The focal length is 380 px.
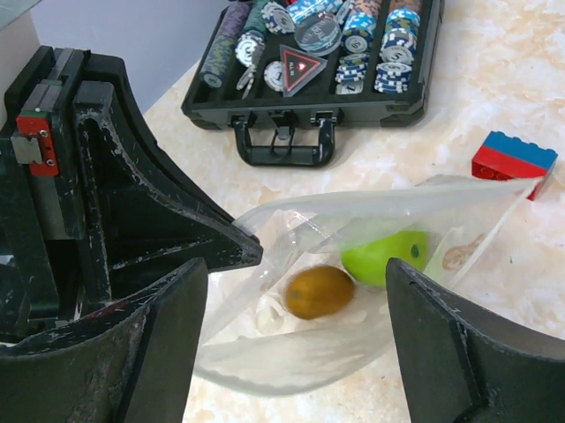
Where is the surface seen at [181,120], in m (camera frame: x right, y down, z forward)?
(-0.161, -0.146, 0.625)

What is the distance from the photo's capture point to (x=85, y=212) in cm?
14.6

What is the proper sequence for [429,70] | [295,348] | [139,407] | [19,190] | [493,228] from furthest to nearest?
[429,70] > [295,348] > [493,228] > [19,190] > [139,407]

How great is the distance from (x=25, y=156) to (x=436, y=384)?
132 mm

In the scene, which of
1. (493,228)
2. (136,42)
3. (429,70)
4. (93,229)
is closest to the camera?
(93,229)

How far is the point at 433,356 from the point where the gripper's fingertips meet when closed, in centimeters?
6.5

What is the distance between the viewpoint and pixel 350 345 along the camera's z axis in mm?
371

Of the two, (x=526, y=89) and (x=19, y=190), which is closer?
(x=19, y=190)

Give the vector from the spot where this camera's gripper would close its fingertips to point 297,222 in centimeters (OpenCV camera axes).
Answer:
(0.2, -1.6, 4.8)

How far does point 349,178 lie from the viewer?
0.45 m

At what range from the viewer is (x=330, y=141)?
0.45 meters

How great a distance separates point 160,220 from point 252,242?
0.166ft

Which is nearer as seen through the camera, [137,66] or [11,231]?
[11,231]

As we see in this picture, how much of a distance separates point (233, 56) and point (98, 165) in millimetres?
454

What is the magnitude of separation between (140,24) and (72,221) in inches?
24.51

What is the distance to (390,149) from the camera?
44.1 centimetres

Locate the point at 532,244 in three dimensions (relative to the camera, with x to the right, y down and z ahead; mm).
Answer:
(232, 31, 337)

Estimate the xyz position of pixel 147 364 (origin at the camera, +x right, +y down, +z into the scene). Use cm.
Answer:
(-3.2, 3.6, 9.2)

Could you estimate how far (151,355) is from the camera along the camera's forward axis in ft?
0.30

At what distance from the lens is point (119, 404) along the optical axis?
78 millimetres

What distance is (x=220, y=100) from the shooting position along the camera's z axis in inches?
20.51

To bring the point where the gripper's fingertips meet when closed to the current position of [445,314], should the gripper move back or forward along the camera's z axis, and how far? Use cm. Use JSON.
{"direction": "back", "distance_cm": 6.0}

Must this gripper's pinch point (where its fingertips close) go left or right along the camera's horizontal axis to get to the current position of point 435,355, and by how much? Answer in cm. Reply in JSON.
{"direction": "right", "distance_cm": 3.2}

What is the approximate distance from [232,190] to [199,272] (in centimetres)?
38.6

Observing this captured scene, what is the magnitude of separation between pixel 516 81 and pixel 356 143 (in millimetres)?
191

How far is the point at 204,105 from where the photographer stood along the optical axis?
52.7 centimetres

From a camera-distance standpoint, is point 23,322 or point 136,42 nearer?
point 23,322
